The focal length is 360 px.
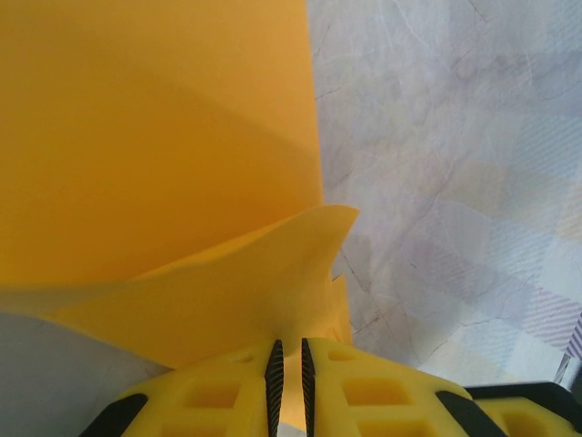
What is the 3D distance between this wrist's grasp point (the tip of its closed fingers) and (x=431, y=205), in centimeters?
7.0

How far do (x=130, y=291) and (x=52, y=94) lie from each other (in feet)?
0.109

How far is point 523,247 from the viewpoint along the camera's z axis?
0.208m

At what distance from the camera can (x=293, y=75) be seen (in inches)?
2.79

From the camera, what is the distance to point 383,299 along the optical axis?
122mm

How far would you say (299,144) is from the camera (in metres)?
0.077

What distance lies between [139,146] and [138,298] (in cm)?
2.7

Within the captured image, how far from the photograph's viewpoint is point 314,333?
100 mm

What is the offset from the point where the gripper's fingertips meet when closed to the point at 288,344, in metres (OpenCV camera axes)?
(0.000, -0.002, 0.002)

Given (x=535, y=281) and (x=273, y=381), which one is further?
(x=535, y=281)

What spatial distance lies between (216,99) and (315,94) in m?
0.023

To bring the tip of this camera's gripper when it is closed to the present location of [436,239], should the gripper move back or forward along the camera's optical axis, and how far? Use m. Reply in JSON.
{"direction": "forward", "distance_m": 0.040}

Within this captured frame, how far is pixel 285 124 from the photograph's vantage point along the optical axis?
73mm

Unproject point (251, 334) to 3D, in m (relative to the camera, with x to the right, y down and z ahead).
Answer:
(-0.008, 0.027, 0.085)

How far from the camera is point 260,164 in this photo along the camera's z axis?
72 mm

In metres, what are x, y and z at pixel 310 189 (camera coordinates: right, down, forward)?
(0.006, -0.007, 0.084)

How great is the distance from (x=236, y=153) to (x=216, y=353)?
1.73 inches

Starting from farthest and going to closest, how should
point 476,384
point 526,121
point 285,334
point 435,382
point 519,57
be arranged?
1. point 476,384
2. point 526,121
3. point 519,57
4. point 285,334
5. point 435,382

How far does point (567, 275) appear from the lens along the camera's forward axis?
32.9 centimetres

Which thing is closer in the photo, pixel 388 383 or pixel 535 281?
pixel 388 383

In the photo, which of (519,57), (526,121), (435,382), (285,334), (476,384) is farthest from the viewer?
(476,384)

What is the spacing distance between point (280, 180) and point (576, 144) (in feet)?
0.743

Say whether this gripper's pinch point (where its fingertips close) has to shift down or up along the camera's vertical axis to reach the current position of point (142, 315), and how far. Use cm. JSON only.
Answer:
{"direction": "up", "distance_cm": 1.8}

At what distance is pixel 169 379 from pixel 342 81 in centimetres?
7.2

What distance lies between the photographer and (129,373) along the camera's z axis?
0.068 meters

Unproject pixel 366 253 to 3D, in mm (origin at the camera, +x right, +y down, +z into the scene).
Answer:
(24, 10, 107)

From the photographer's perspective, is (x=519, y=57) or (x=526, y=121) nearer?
(x=519, y=57)
